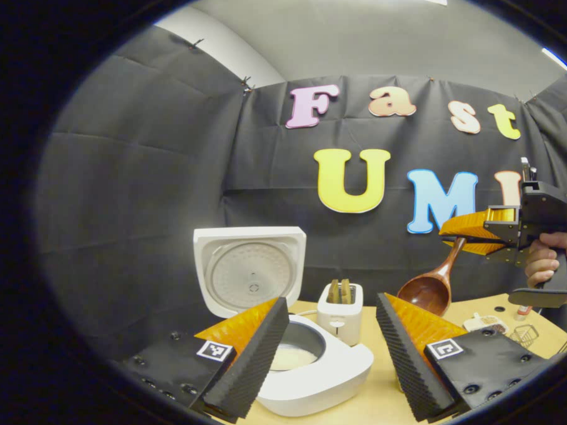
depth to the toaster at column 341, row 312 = 18.6 inches
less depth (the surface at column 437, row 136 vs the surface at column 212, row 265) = the surface at column 212, row 265
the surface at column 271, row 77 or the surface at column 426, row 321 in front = the surface at column 426, row 321
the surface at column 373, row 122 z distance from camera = 32.9 inches
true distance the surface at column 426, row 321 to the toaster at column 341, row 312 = 18.3 inches
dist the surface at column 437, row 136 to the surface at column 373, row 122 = 13.5 inches
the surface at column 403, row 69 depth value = 62.2 inches
